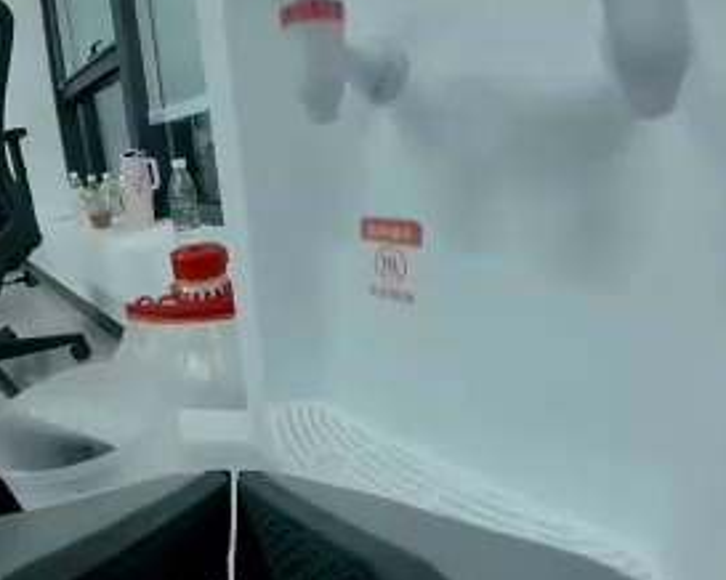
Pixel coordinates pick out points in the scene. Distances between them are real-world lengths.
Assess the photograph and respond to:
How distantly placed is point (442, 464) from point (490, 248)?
0.118 m

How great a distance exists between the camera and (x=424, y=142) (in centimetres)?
17.5

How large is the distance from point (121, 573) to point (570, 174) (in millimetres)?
177

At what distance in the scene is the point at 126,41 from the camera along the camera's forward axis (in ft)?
3.576

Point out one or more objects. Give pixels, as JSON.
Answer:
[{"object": "cup", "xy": [41, 448]}]

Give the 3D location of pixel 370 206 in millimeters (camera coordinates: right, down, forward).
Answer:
(5, -42, 201)

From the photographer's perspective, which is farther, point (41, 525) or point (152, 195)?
point (152, 195)

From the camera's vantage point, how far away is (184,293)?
38.7cm

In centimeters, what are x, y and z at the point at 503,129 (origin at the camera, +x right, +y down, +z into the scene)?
(5.7, -6.1, 15.5)

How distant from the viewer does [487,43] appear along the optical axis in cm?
14.6

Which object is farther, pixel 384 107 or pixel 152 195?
pixel 152 195

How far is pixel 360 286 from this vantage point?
0.220 metres

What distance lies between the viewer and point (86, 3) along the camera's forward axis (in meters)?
1.286

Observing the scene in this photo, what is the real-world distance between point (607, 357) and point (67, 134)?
92.42 inches

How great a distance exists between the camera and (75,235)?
1257mm

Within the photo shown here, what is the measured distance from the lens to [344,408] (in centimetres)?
25.3

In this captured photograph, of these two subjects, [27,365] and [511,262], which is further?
[27,365]

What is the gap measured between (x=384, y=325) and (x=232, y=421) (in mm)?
188
